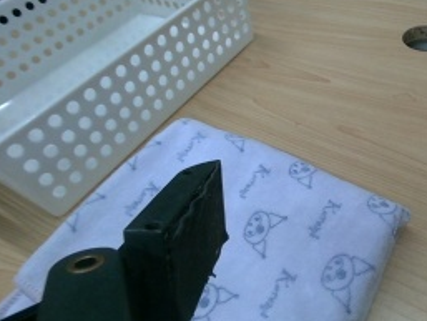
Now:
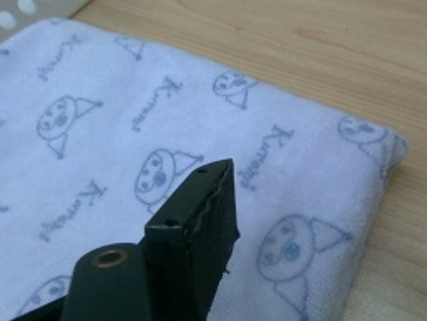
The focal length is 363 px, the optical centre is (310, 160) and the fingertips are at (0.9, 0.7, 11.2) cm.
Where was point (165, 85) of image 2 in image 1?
[260, 170]
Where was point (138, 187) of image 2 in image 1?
[246, 233]
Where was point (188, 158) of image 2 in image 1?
[277, 218]
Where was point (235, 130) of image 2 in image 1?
[305, 202]
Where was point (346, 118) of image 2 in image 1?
[372, 197]
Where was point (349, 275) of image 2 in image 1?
[372, 292]
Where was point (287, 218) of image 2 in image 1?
[338, 256]
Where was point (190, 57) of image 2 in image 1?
[274, 151]
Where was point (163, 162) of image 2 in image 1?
[262, 219]
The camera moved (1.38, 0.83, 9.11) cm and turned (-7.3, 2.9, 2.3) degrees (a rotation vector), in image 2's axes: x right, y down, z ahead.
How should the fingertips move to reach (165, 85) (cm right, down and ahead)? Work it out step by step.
Match in image 1: (260, 170)
Lens distortion: small
With the camera's turn undone = (260, 170) rotated by (7.3, -2.9, -2.3) degrees = (240, 126)
Disparity in x = 240 - 165 = 75 px
Pixels from centre = 240 - 310 = -70 px
Depth = (focal length * move right - pixels from centre * move ahead) / disparity = (363 * 1.38 - (-70) * 9.11) / 75 = (500.94 - (-637.7)) / 75 = 1138.64 / 75 = 15.2 cm
Right of the camera = (x - centre x) * depth / focal length = (165 - 310) * 15.2 / 363 = -6.1 cm
Down from the camera = (y - centre y) * depth / focal length = (85 - 160) * 15.2 / 363 = -3.1 cm
From the fingertips = (right, down, depth) - fingertips = (-6.1, -3.1, 15.2) - (0.9, 0.7, 11.2) = (-7.0, -3.8, 4.0) cm
Between the fingers? no
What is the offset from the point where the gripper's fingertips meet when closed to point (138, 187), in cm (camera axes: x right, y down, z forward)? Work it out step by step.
Match in image 1: (246, 233)
Lens distortion: small
With the camera's turn undone = (246, 233) rotated by (7.3, -2.9, -2.3) degrees = (230, 189)
Disparity in x = 230 - 138 = 92 px
Pixels from centre = 230 - 310 = -80 px
Depth = (focal length * move right - pixels from centre * move ahead) / disparity = (363 * 1.38 - (-80) * 9.11) / 92 = (500.94 - (-728.8)) / 92 = 1229.74 / 92 = 13.4 cm
Right of the camera = (x - centre x) * depth / focal length = (138 - 310) * 13.4 / 363 = -6.3 cm
Down from the camera = (y - centre y) * depth / focal length = (187 - 160) * 13.4 / 363 = 1.0 cm
From the fingertips = (right, down, depth) - fingertips = (-6.3, 1.0, 13.4) - (0.9, 0.7, 11.2) = (-7.2, 0.3, 2.2) cm
Between the fingers? no
